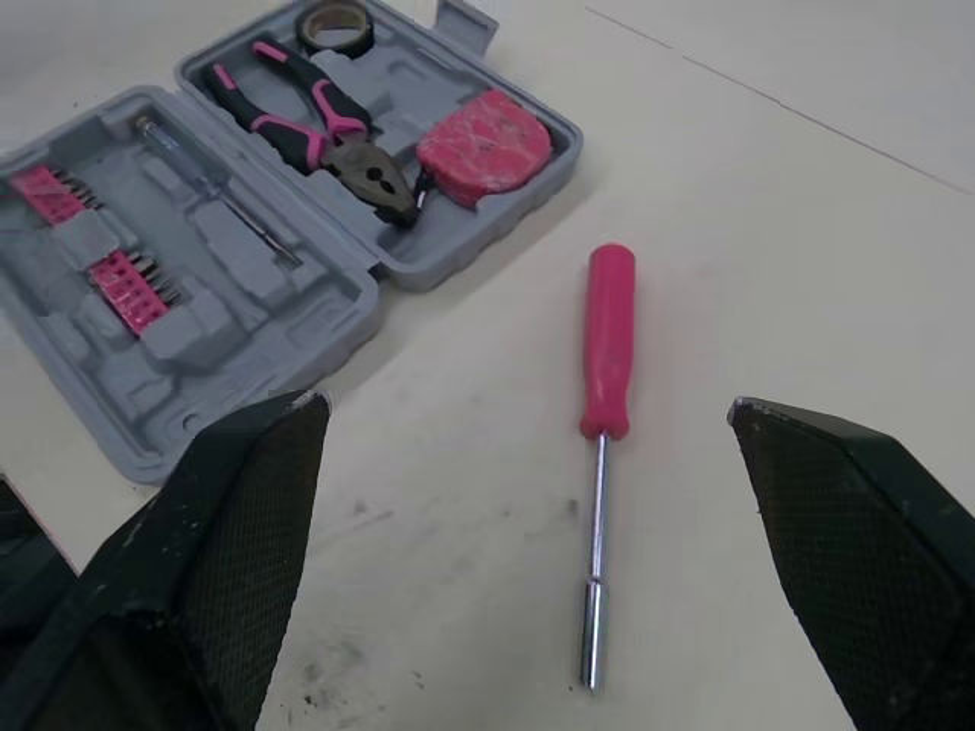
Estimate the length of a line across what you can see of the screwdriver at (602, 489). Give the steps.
Real size ~ 17.0 cm
Opposite edges: (594, 692), (613, 244)
Apparent size = sqrt((613 - 594)**2 + (692 - 244)**2) = 448 px
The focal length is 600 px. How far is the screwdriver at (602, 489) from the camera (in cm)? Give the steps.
Depth = focal length * real size / apparent size = 600 * 17.0 / 448 = 22.8 cm
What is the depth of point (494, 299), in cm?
26.2
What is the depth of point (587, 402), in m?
0.230
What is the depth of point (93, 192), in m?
0.288
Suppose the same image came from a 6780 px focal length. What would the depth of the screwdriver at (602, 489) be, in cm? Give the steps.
Depth = focal length * real size / apparent size = 6780 * 17.0 / 448 = 257.3 cm
